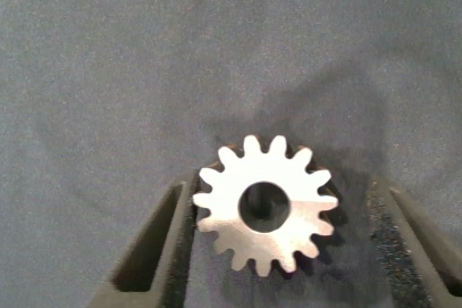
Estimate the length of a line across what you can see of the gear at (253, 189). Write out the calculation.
Actual span ≈ 4.1 cm
Endpoints: (219, 149), (311, 257)
Span in the image = √((311 - 219)² + (257 - 149)²) = 142 px
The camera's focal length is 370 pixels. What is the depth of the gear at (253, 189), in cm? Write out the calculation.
Distance = focal length × actual span / span in the image = 370 × 4.1 / 142 = 10.7 cm
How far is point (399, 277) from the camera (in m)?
0.094
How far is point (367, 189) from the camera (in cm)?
13.1
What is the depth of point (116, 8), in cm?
12.7
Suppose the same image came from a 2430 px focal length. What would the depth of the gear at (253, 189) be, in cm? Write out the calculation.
Distance = focal length × actual span / span in the image = 2430 × 4.1 / 142 = 70.2 cm
